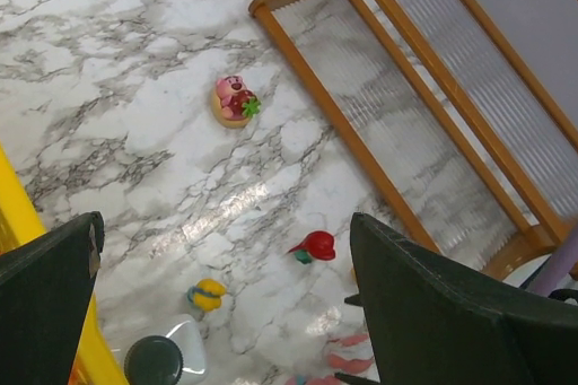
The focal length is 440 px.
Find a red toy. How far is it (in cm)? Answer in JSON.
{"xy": [316, 246], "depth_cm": 48.9}
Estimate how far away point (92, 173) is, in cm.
47.9
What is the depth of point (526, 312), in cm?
6.7
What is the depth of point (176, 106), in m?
0.541
